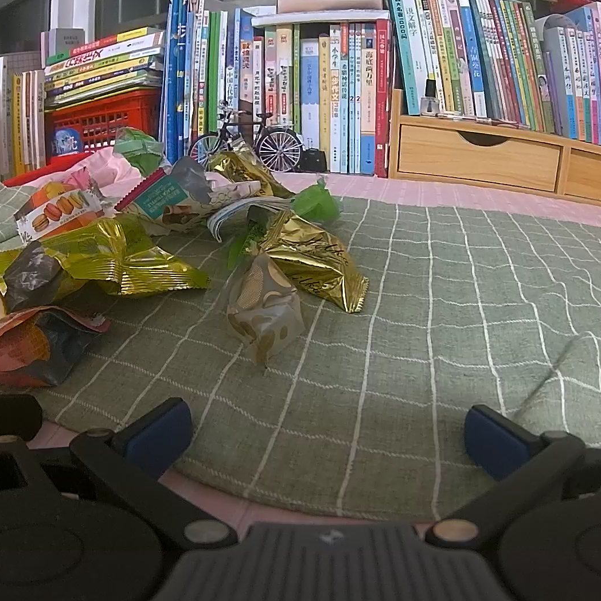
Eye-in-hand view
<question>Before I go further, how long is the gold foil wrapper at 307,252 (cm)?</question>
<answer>Around 6.5 centimetres</answer>
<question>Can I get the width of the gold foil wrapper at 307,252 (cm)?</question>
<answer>Around 3.5 centimetres</answer>
